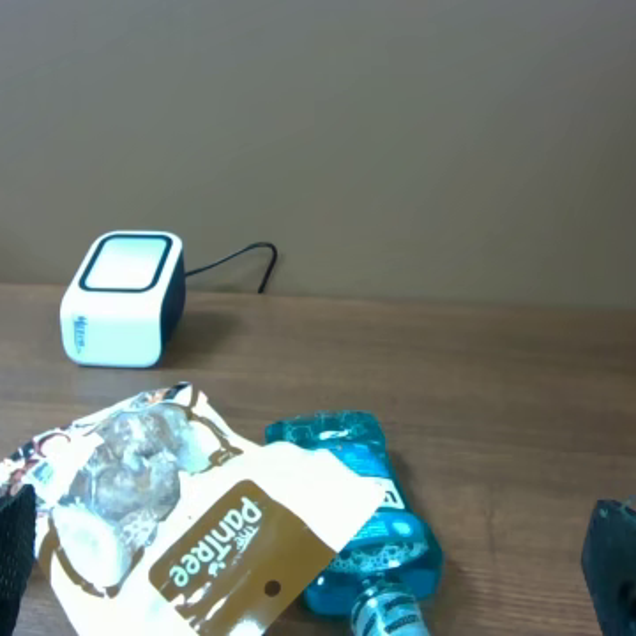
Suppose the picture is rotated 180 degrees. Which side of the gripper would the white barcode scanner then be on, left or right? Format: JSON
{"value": "right"}
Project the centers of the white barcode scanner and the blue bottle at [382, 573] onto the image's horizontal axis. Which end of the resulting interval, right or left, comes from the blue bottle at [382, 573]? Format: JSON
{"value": "right"}
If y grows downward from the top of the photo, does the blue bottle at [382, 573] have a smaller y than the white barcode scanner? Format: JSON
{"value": "no"}
